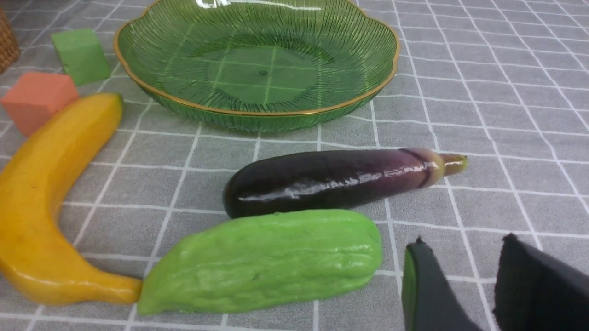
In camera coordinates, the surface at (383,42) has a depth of 39.2 centimeters.
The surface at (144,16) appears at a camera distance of 38.2 centimeters.
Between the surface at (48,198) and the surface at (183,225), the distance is 7.6 centimeters.
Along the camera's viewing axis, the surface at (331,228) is 21.4 centimeters out.
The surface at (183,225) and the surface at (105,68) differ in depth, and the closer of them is the surface at (183,225).
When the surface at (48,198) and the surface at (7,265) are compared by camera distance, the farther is the surface at (48,198).
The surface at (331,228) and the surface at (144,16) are 28.8 centimeters apart.
